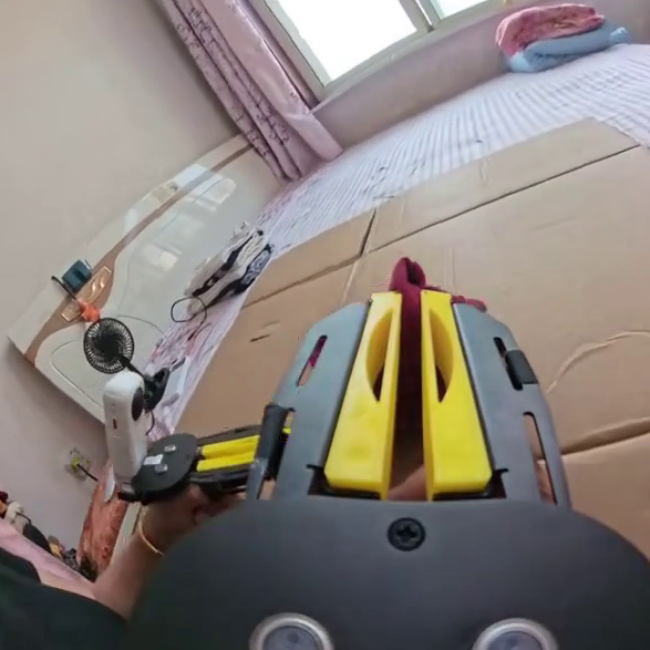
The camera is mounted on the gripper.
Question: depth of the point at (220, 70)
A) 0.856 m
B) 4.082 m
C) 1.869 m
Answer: C

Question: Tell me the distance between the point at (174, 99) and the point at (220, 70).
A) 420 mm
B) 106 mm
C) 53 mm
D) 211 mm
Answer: A

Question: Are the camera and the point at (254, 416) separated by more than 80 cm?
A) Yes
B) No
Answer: B

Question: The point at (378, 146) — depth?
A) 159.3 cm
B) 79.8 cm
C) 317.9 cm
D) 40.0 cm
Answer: A

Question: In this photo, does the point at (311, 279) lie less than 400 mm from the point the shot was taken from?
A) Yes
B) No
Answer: B

